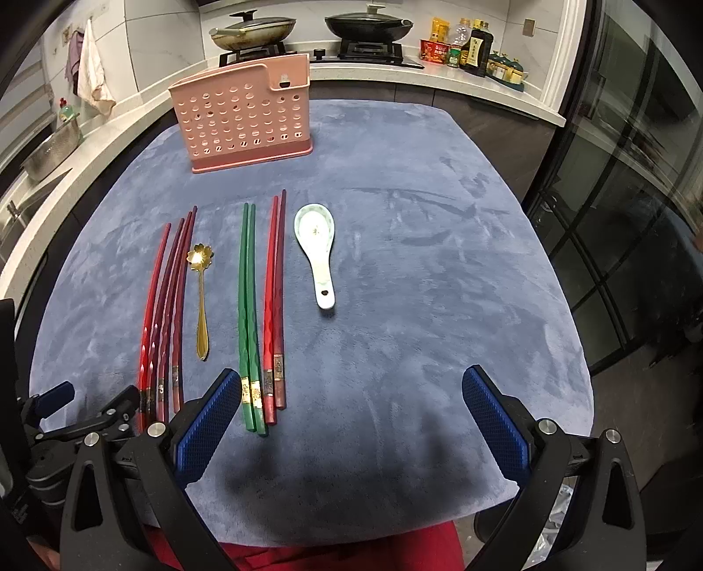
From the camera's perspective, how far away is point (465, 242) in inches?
10.48

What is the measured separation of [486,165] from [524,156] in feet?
2.245

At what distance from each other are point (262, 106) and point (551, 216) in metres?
1.159

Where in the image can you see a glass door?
[636,197]

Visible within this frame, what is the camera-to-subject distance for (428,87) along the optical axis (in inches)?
24.01

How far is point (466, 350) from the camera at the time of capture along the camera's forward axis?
203 millimetres

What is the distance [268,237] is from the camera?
0.260 metres

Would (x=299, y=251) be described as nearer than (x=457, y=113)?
Yes

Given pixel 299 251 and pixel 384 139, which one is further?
pixel 384 139

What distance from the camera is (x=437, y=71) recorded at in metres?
0.629

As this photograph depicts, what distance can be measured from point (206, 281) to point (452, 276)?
0.232 metres

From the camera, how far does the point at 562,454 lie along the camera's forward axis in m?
0.049

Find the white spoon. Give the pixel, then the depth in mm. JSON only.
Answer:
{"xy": [317, 245], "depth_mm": 246}

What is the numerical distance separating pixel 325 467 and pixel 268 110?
382 millimetres

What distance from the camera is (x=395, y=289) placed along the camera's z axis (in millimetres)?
232

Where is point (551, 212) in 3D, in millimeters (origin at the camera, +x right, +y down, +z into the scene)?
(848, -354, 903)

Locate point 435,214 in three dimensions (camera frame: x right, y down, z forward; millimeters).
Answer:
(93, -92, 288)

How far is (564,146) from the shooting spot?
703 mm

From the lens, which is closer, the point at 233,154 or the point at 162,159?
the point at 233,154
